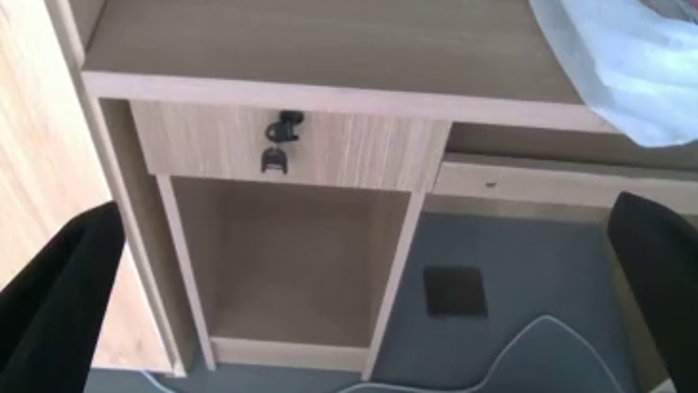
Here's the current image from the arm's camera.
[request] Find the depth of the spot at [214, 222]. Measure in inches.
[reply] Roughly 39.7 in.
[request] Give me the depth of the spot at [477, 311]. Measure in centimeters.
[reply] The spot at [477, 311] sits about 123.2 cm away.
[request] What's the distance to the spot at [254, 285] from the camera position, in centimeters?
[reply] Around 108.7 cm.
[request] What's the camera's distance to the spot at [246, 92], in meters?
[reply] It's roughly 0.540 m from the lens.
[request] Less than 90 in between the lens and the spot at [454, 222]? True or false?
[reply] true
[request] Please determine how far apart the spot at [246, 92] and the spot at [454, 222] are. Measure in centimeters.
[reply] They're about 89.5 cm apart.
